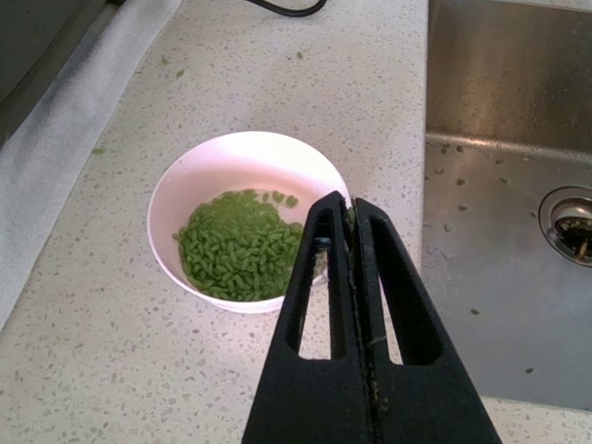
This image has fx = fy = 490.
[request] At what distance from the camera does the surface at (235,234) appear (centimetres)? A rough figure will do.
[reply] 31cm
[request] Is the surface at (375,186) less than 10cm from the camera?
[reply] Nope
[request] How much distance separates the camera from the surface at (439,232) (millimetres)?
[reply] 541mm
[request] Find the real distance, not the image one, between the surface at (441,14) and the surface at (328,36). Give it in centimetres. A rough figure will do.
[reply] 15cm
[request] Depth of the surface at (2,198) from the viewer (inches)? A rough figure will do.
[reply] 13in
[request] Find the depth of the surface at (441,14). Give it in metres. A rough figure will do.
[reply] 0.48m
